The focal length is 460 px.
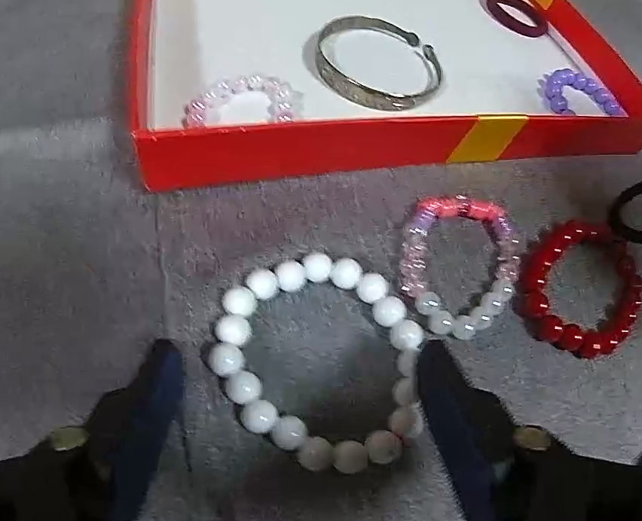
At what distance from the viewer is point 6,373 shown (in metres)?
0.116

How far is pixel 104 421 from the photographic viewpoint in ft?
0.263

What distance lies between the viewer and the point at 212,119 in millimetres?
175

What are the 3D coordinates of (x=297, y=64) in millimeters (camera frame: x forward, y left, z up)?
(200, 10, 90)

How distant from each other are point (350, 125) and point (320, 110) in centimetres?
3.9

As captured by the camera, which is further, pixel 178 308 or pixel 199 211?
pixel 199 211

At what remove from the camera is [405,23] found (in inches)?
9.15

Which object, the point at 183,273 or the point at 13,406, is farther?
the point at 183,273

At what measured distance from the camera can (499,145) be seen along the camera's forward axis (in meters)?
0.183

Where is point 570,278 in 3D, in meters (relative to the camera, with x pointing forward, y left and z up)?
(0.166, -0.100, -0.009)

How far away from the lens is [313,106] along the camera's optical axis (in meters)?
0.188

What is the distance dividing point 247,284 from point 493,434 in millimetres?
86

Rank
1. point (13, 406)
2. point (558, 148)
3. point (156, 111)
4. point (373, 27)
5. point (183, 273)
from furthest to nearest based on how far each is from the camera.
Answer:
point (373, 27), point (558, 148), point (156, 111), point (183, 273), point (13, 406)

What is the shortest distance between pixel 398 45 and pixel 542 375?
0.173 meters

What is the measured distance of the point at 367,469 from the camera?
12.3cm

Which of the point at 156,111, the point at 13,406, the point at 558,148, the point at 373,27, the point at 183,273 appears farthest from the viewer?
the point at 373,27

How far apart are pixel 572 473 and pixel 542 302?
94 millimetres

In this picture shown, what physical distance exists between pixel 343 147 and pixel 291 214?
0.031 metres

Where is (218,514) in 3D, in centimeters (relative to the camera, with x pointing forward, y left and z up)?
(10.9, 2.6, -6.9)

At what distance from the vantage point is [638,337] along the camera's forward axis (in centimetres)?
15.8

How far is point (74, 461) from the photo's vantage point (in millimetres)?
68

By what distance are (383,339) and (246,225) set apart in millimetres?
61

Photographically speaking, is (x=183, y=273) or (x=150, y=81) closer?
(x=183, y=273)
